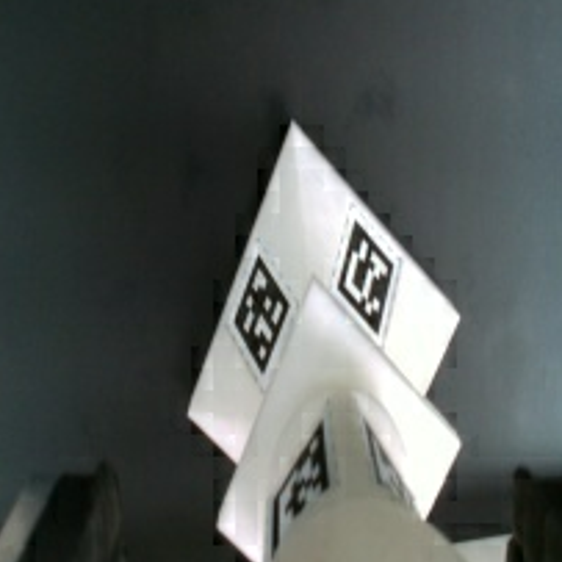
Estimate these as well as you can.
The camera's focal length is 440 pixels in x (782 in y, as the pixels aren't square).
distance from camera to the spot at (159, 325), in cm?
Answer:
19.7
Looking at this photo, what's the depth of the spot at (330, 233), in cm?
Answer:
17.3
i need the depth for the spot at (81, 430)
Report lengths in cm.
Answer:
20.5
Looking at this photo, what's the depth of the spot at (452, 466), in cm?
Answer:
20.8
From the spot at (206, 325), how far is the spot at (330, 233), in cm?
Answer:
6.3
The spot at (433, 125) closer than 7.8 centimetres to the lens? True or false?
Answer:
False.
